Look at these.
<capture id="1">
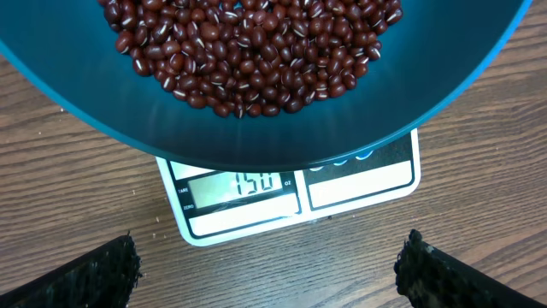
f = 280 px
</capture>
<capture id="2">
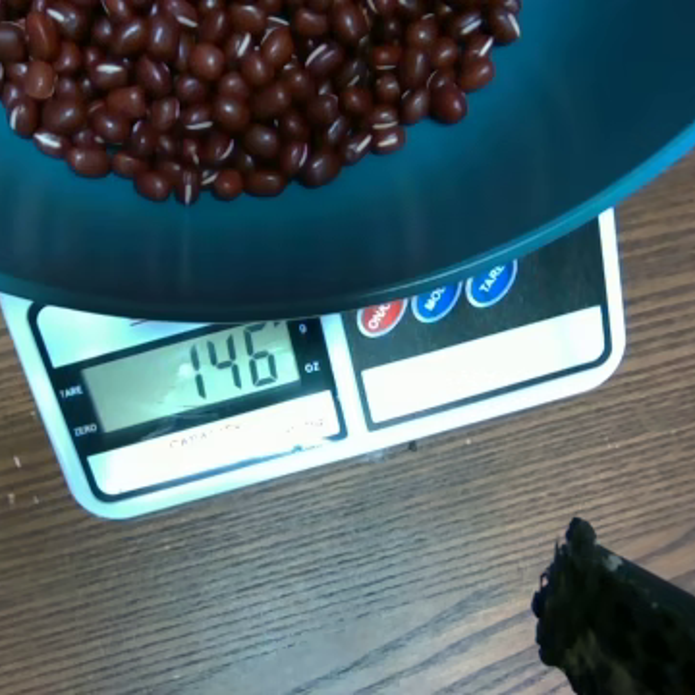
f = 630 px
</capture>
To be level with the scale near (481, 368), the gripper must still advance 7.5cm.
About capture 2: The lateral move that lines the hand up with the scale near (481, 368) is 5.8cm right.
